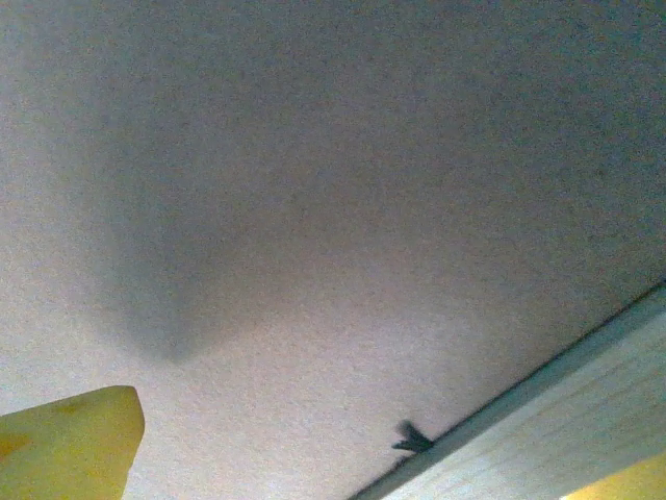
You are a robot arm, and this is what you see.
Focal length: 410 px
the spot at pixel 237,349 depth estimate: 4.6 inches
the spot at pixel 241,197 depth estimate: 3.7 inches
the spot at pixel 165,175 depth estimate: 3.9 inches
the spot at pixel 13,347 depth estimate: 6.3 inches
